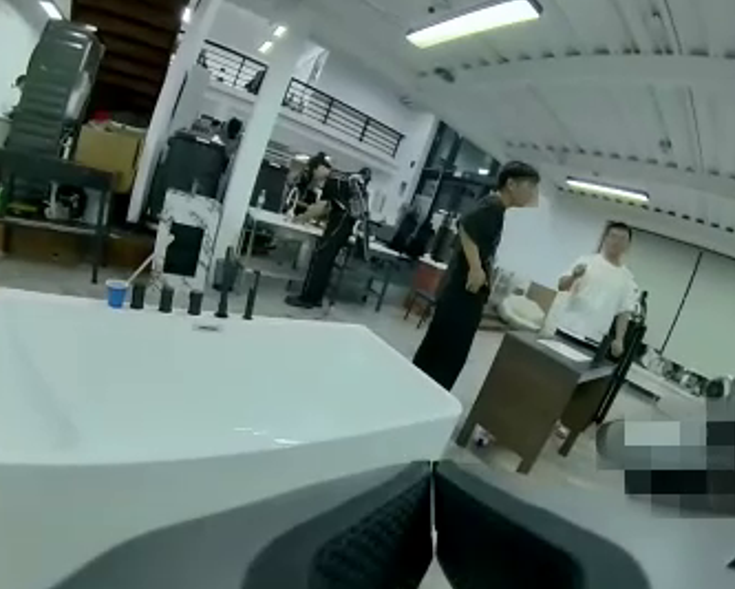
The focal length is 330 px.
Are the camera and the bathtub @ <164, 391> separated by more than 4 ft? nope
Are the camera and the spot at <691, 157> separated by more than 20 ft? nope
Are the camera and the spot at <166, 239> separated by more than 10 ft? nope
